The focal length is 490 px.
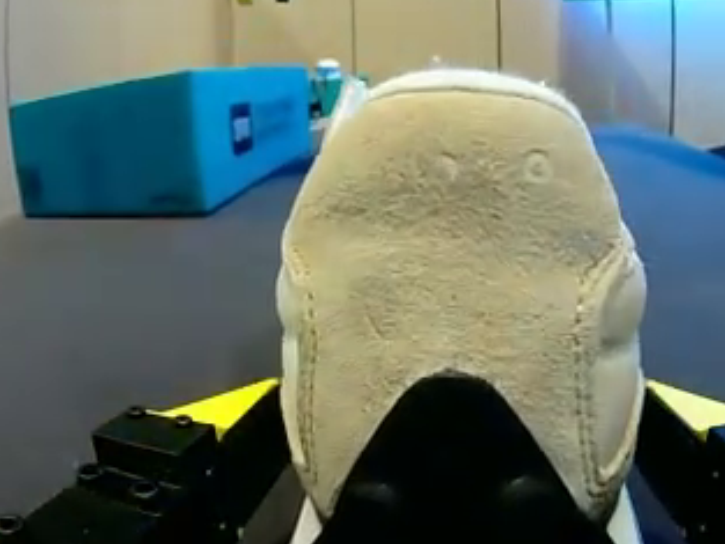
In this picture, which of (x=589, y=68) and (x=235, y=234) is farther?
(x=589, y=68)

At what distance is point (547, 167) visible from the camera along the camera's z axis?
0.06 meters

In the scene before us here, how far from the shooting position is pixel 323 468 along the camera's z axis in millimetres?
77

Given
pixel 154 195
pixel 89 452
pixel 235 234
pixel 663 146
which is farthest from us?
pixel 663 146

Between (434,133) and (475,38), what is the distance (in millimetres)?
2336

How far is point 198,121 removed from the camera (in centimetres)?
43.6

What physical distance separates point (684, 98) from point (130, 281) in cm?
226.1

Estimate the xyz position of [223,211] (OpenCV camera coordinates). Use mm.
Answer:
(-141, -56, 478)

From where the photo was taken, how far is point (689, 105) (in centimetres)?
174.3

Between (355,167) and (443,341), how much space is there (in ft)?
0.09

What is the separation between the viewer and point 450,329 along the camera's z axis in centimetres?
6.4

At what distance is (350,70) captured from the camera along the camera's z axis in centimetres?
243.1

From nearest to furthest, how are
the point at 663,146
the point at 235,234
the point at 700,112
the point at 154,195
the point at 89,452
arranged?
the point at 89,452 < the point at 235,234 < the point at 154,195 < the point at 663,146 < the point at 700,112

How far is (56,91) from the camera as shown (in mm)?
1881

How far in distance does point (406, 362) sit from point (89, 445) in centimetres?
17.0

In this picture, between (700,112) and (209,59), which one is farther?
(209,59)

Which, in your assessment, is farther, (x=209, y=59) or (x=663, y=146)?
(x=209, y=59)

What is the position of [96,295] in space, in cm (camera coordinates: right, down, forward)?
(-18.7, 2.2, 30.6)

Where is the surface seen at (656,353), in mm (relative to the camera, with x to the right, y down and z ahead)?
(130, 41, 191)

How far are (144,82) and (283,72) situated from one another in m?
0.26

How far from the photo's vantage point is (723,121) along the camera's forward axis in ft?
5.57

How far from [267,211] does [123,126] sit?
178 mm

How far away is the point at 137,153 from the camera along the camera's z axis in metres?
0.45
